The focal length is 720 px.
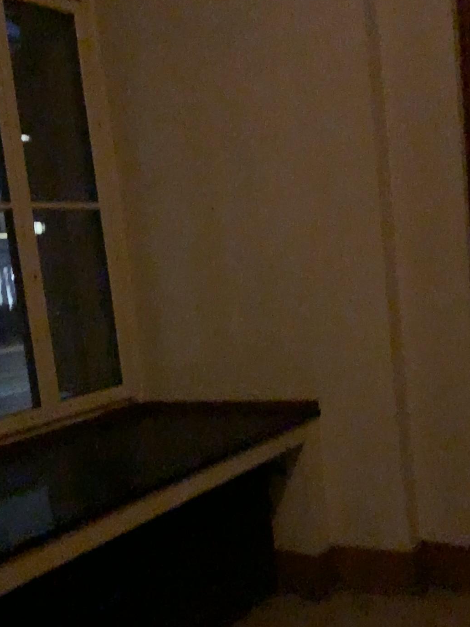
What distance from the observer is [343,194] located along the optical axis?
3.36 metres

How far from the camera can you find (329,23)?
331 centimetres

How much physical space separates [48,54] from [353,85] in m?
1.83

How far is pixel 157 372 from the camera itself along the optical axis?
3962mm

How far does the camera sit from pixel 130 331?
3.93 metres

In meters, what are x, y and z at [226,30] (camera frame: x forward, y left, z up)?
(3.56, 0.04, 1.36)

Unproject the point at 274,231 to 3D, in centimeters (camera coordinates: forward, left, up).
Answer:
(355, -19, 40)

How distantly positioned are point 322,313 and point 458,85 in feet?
3.88

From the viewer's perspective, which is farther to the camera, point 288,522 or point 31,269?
point 288,522

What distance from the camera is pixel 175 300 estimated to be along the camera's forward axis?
387cm

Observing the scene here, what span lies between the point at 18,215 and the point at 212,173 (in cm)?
98

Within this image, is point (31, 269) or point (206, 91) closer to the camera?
point (31, 269)

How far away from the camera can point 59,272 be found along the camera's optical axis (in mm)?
4128

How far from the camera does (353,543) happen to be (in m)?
3.51

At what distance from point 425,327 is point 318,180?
0.85m

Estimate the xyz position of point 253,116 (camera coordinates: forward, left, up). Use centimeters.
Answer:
(353, -9, 95)

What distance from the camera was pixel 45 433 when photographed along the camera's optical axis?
344 centimetres

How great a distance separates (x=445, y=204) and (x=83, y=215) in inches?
74.4

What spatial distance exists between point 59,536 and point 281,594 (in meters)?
1.60

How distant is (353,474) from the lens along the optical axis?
349cm
